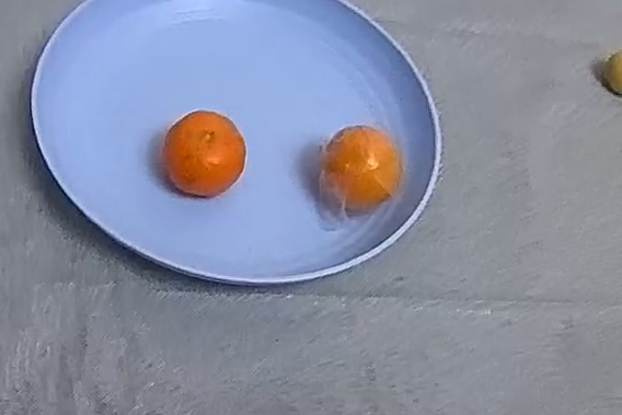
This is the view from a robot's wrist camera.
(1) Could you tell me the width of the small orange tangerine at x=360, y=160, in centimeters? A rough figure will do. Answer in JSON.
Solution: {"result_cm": 4}
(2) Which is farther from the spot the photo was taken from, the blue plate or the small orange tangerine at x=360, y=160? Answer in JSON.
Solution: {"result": "blue plate"}
